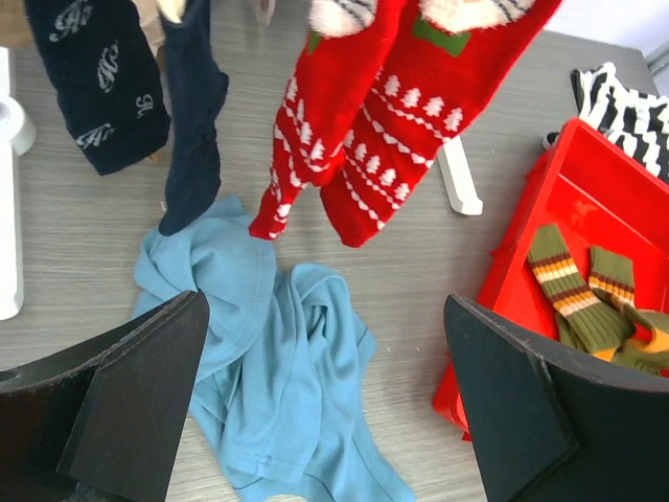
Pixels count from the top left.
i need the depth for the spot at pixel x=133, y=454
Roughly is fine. 0.09 m
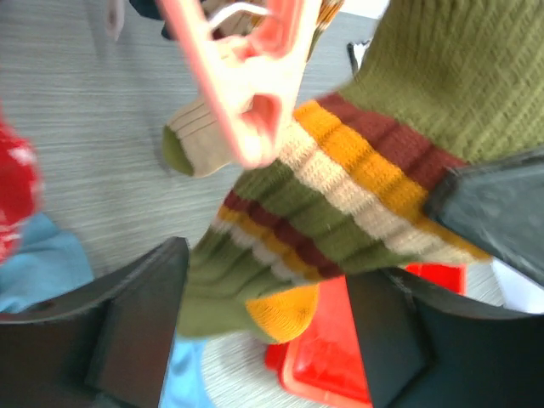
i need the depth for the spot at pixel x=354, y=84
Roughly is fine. 0.10 m
